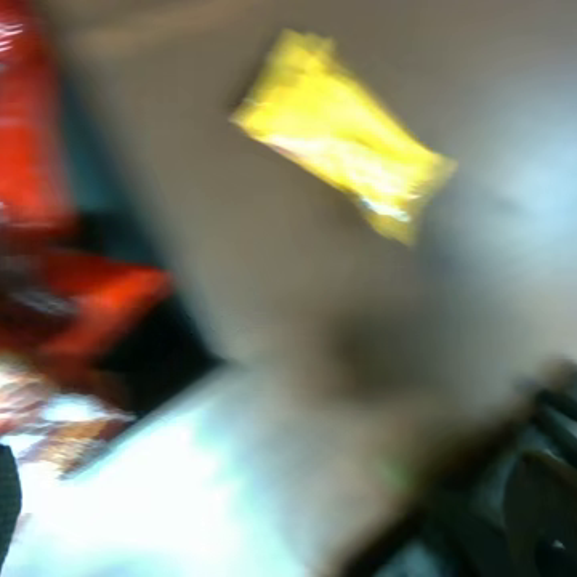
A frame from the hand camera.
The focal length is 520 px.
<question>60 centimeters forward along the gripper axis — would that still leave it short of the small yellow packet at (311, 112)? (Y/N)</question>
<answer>N</answer>
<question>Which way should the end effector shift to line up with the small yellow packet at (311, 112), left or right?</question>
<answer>right</answer>
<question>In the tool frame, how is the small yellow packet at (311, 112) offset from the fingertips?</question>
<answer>3.1 centimeters to the right, then 3.3 centimeters up, then 23.0 centimeters forward</answer>
